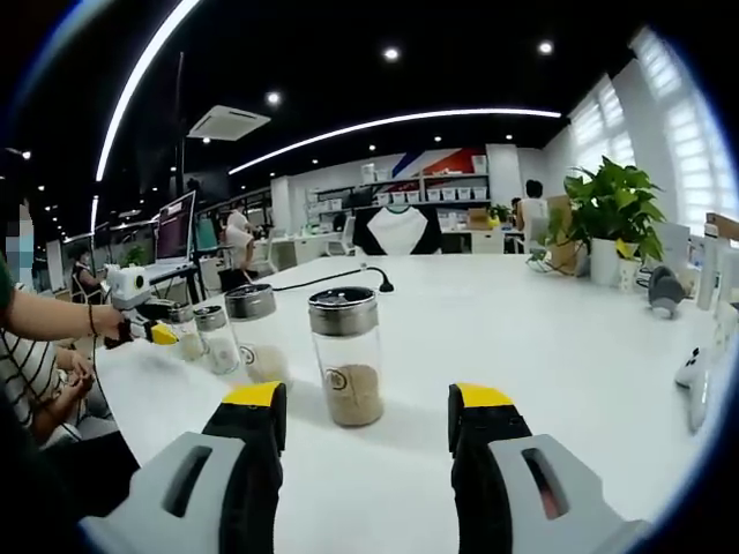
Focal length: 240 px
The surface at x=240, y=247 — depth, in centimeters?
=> 217.8 cm.
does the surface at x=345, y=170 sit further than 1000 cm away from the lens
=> No.
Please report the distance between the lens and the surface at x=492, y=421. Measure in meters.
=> 0.068 m.
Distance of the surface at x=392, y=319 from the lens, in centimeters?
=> 43.8 cm.
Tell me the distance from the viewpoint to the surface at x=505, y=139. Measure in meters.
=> 3.917 m.
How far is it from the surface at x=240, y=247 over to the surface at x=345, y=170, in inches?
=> 154.2 in.
